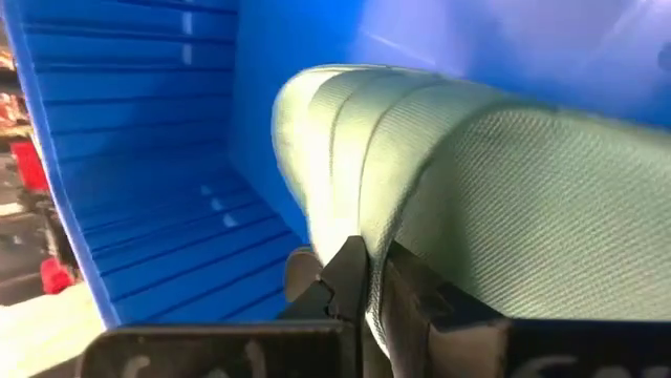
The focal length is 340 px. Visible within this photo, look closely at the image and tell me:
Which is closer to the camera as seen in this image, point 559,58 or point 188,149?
point 559,58

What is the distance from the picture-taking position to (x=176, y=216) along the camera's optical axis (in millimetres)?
351

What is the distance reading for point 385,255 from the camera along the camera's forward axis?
90 millimetres

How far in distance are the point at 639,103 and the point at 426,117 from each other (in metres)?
0.114

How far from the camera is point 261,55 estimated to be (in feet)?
1.093

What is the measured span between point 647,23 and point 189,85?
359mm

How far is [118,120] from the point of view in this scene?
32.8 cm

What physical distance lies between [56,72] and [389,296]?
0.335 metres

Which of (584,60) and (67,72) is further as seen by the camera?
(67,72)

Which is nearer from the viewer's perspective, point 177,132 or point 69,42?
point 69,42

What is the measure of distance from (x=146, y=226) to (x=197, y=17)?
20.9 cm

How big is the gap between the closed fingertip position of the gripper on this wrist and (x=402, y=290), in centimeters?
3.8

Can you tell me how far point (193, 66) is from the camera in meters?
0.347

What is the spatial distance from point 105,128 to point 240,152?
136 mm

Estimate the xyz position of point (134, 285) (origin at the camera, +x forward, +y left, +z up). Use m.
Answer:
(0.289, 0.175, -0.080)

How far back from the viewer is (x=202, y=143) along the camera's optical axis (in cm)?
40.0

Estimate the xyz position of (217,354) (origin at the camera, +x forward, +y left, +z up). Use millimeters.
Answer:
(35, 13, -17)

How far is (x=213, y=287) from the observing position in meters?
0.302

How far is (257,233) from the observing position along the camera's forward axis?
14.14 inches

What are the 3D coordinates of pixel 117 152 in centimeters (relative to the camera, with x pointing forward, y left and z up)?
(34.2, 22.4, 4.0)

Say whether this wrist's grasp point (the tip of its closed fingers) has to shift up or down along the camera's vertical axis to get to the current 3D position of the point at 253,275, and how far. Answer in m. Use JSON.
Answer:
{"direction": "down", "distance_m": 0.060}

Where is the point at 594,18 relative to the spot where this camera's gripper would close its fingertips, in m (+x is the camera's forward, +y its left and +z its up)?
(0.039, -0.103, 0.096)

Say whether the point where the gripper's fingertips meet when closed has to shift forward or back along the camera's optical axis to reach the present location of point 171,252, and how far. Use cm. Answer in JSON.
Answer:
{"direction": "forward", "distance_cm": 21.1}

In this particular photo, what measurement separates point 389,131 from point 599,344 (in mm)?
78

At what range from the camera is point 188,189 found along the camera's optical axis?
382mm

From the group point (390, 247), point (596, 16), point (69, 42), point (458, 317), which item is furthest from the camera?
point (69, 42)

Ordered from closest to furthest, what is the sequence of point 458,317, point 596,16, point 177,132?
point 458,317, point 596,16, point 177,132
